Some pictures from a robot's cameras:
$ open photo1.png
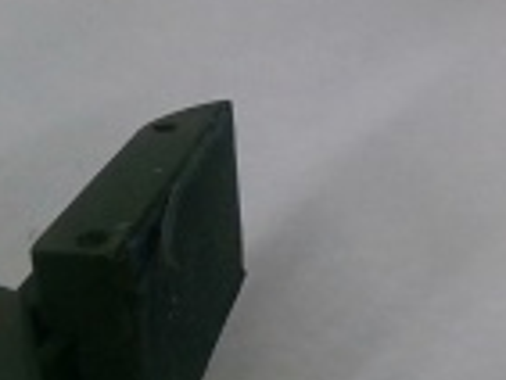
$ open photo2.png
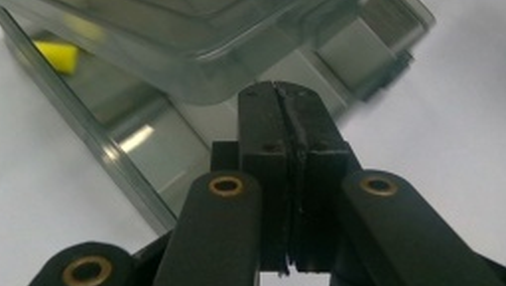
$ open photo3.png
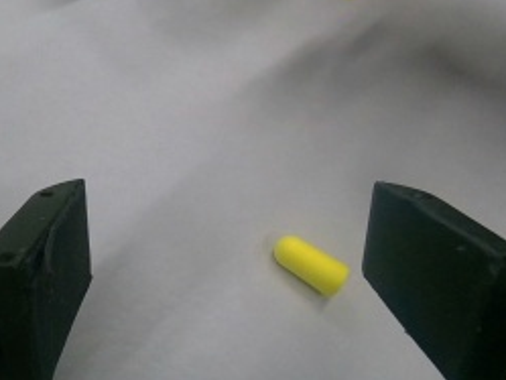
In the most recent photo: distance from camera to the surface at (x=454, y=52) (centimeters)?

Approx. 29.4 centimetres

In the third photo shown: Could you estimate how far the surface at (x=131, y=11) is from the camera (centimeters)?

Approx. 18.9 centimetres

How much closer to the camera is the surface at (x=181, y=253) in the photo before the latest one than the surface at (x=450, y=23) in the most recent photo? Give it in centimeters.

25.1 centimetres

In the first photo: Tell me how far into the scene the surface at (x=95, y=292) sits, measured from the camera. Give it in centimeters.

Approx. 6.9 centimetres

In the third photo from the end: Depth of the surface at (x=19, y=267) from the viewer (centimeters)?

Approx. 13.0 centimetres

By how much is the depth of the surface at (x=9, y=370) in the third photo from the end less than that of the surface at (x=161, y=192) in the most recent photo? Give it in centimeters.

8.7 centimetres

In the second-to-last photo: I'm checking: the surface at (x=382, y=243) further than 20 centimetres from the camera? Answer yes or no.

No

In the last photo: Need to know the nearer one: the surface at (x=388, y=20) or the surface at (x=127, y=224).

The surface at (x=127, y=224)

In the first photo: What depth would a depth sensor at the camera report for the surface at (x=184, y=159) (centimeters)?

Approx. 8.4 centimetres

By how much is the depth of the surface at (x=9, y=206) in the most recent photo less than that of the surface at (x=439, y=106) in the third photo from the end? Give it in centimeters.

3.0 centimetres

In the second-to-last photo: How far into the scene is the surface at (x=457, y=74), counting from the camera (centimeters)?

Approx. 30.9 centimetres

